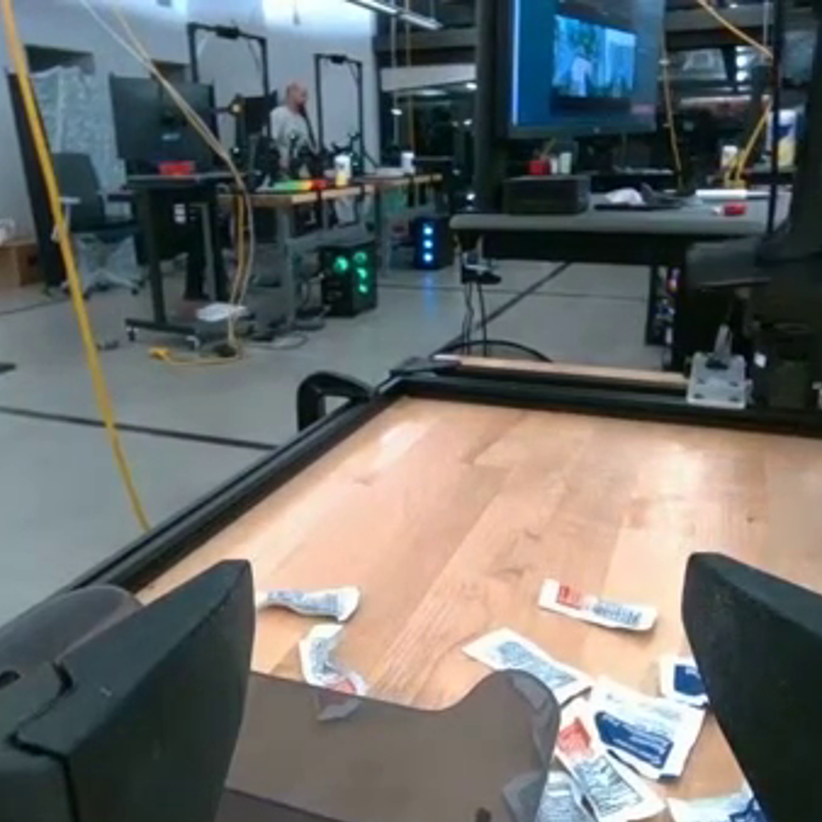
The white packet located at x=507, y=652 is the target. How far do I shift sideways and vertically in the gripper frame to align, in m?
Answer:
0.047 meters right, then 0.178 meters down.
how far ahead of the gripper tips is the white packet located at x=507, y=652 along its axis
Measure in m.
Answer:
0.241 meters.
